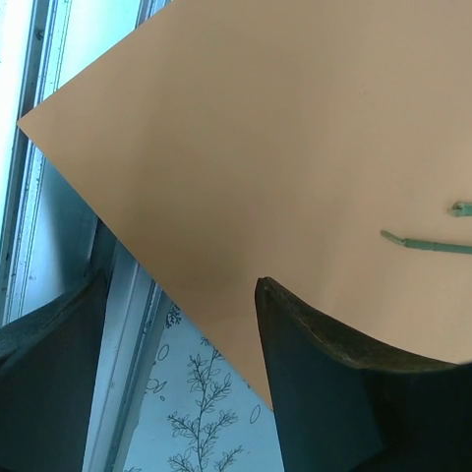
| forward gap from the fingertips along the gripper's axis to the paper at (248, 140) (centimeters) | 4 |
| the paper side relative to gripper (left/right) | right |
